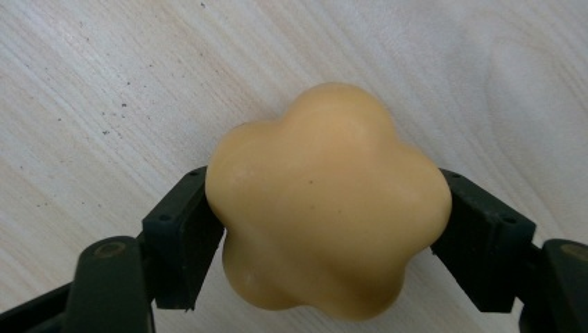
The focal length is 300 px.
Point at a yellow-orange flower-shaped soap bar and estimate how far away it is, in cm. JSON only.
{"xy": [329, 197], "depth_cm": 6.7}
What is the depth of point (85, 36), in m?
0.100
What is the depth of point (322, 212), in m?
0.067
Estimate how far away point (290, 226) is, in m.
0.069
